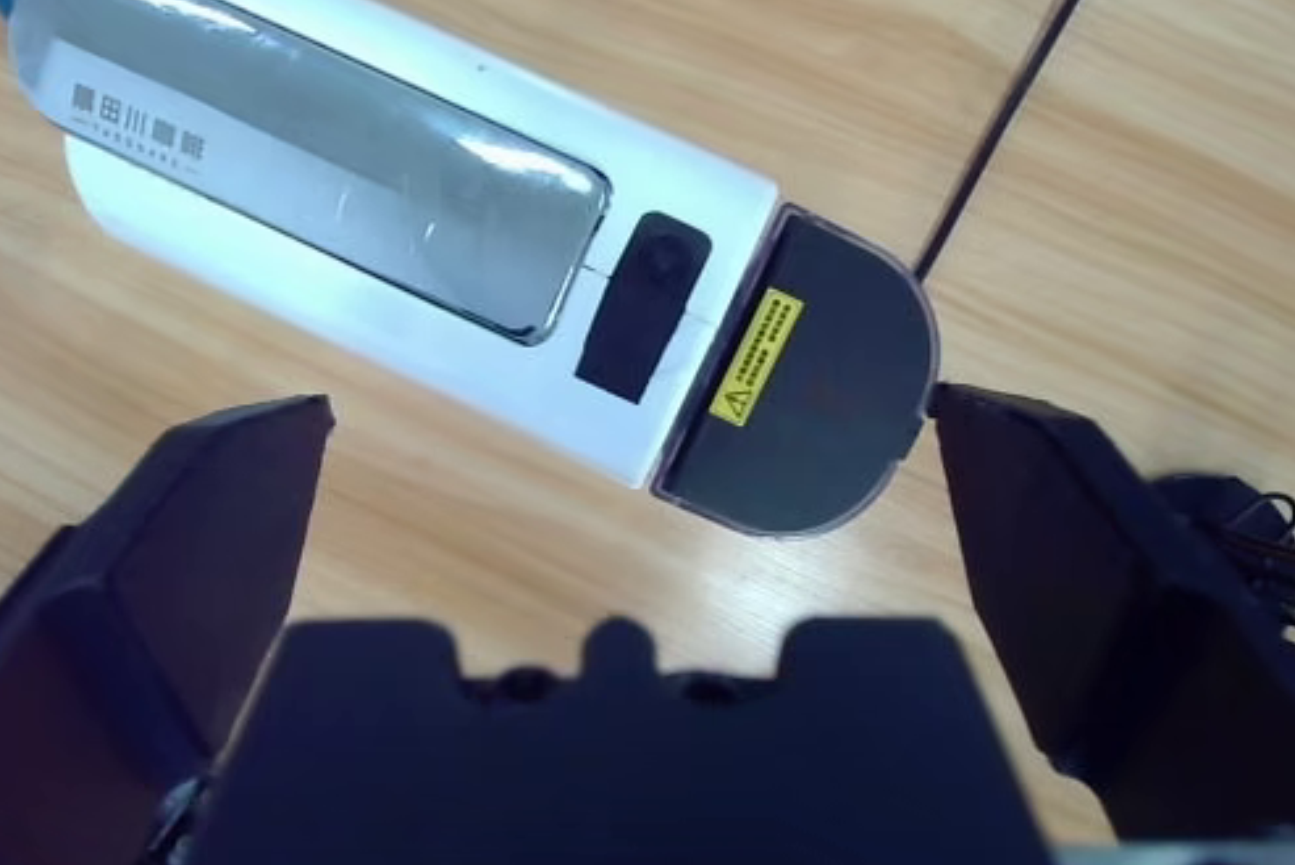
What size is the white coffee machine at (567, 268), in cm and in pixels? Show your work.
Physical size: about 28.9 cm
Edges: (16, 1), (912, 436)
Size in the image = sqrt((912 - 16)^2 + (436 - 1)^2) = 996 px
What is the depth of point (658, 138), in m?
0.22
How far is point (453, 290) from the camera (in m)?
0.21
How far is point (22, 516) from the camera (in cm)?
45.0
